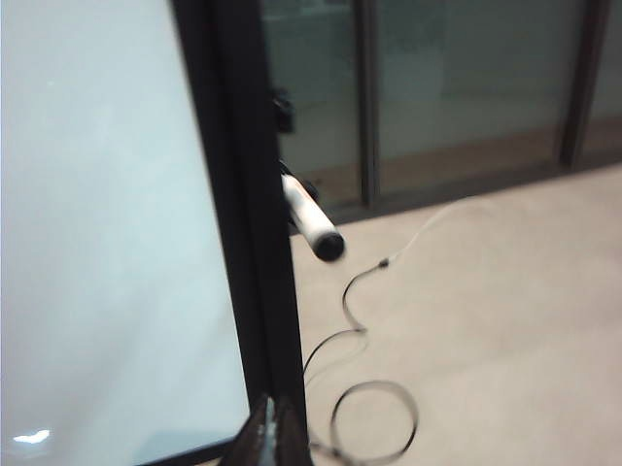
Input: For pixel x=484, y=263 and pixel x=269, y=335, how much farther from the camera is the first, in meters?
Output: 1.45 m
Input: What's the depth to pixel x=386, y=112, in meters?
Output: 1.80 m
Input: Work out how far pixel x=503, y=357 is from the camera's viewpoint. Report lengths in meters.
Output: 1.29 m
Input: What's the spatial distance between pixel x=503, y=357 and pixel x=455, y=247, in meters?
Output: 0.62 m
